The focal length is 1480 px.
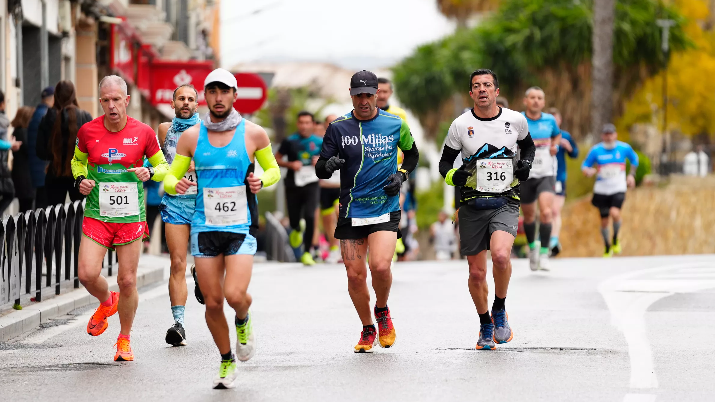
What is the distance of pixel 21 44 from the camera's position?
22.4 meters

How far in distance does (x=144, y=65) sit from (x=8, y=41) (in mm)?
13288

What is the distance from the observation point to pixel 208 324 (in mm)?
8294

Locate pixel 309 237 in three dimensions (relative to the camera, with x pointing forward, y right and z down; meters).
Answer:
(19.13, -0.62, 0.47)

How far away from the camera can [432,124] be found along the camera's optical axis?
6898 centimetres

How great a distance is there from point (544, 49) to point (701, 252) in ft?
43.1

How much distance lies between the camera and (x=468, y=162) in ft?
32.9

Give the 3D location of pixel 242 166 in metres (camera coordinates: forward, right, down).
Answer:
(8.28, -0.65, -0.19)

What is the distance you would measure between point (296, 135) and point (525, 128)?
29.0 feet

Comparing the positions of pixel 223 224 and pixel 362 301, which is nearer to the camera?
pixel 223 224

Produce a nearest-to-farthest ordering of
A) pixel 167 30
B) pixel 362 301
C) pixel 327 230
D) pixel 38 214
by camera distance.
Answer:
pixel 362 301, pixel 38 214, pixel 327 230, pixel 167 30

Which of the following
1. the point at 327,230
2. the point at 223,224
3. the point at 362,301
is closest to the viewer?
the point at 223,224

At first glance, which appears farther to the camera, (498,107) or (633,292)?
(633,292)

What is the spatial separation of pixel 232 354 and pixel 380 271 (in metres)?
1.41

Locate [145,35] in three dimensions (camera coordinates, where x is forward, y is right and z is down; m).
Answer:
(32.85, -4.70, -3.67)

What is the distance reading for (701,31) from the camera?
187 feet

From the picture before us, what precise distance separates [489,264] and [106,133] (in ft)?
36.8

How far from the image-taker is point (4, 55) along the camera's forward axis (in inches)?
832

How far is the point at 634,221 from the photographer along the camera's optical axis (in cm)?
3622

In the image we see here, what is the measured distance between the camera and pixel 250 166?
8.34m

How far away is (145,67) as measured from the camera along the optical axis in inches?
1377

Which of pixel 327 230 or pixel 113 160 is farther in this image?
pixel 327 230

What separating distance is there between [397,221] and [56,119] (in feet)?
15.1
